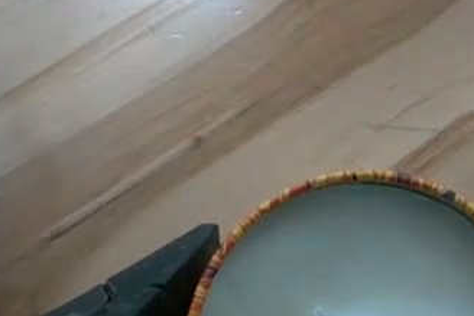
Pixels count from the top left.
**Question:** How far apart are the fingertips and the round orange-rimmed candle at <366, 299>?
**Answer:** 2.9 cm

